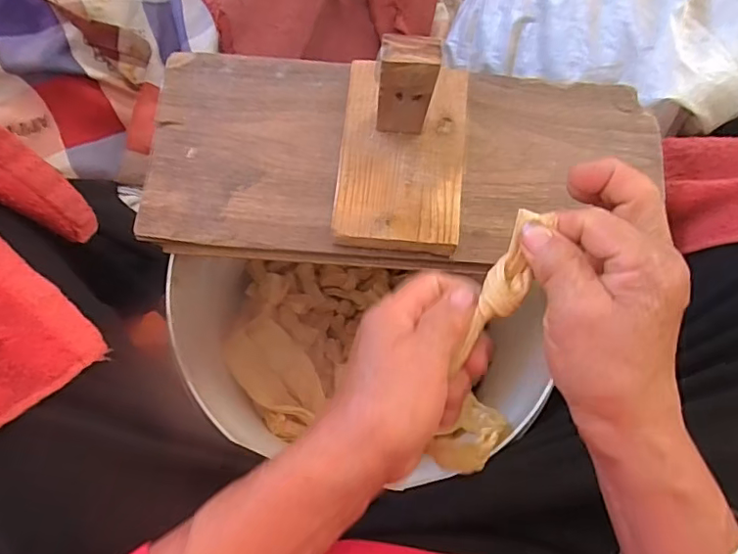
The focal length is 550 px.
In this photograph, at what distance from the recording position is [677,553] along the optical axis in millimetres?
248

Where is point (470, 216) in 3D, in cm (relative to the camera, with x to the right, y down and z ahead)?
(7.5, -4.5, 40.6)

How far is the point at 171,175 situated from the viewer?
404 millimetres

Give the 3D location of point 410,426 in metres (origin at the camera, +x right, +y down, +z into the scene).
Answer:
(0.019, 0.069, 0.253)

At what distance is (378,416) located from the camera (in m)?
0.248

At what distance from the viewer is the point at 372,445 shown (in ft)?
0.814

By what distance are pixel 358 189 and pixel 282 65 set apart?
131 mm

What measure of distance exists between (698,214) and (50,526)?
1.581ft

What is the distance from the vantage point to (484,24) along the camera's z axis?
25.50 inches

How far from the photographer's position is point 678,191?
0.431 metres

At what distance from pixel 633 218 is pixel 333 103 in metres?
0.243

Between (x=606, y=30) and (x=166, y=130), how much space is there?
0.435m

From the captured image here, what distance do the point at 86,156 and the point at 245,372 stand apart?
1.147 feet

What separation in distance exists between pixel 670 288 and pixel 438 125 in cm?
21.3

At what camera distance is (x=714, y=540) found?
0.796 ft

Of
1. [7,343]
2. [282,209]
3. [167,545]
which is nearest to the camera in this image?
[167,545]

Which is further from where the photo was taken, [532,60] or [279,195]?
[532,60]

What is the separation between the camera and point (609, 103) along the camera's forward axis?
439 mm

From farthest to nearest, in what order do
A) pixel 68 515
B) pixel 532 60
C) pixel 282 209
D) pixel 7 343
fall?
1. pixel 532 60
2. pixel 282 209
3. pixel 68 515
4. pixel 7 343

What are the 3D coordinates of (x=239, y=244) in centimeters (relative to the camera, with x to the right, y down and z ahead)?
(-9.2, -2.3, 39.1)

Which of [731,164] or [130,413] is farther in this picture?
[731,164]

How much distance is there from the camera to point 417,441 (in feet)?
0.847

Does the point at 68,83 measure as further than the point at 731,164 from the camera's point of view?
Yes
